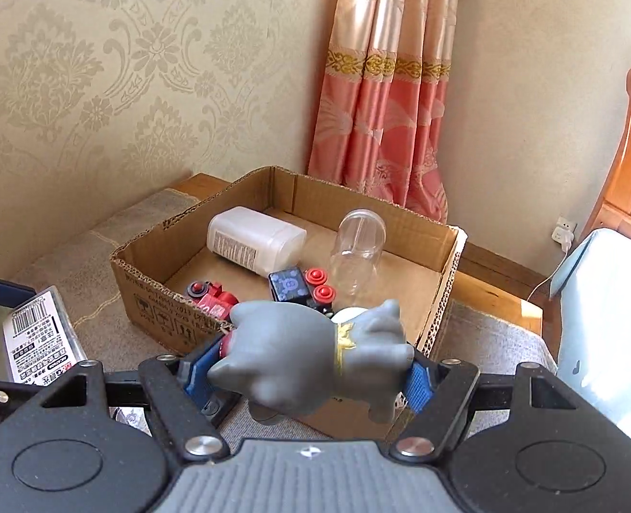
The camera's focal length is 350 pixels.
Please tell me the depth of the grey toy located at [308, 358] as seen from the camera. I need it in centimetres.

11.0 cm

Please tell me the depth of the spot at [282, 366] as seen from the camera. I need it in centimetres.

10.5 cm

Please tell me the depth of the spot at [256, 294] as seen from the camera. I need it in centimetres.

33.5 cm

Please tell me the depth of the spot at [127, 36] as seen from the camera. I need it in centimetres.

34.2 cm

